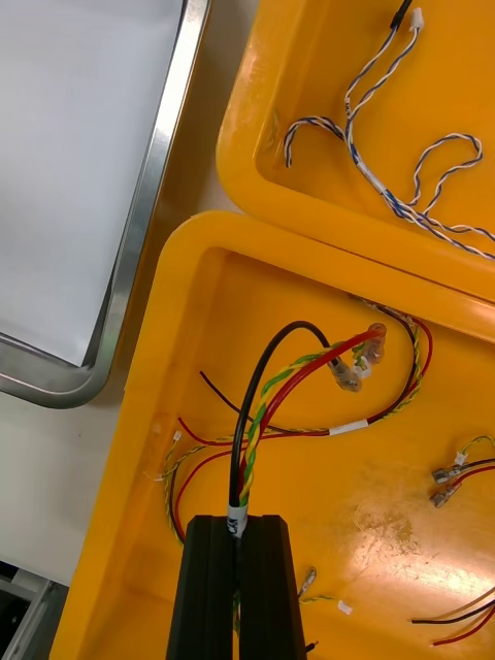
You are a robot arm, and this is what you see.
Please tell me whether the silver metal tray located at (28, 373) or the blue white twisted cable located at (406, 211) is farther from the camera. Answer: silver metal tray
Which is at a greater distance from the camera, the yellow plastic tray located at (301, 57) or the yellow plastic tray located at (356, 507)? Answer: yellow plastic tray located at (356, 507)
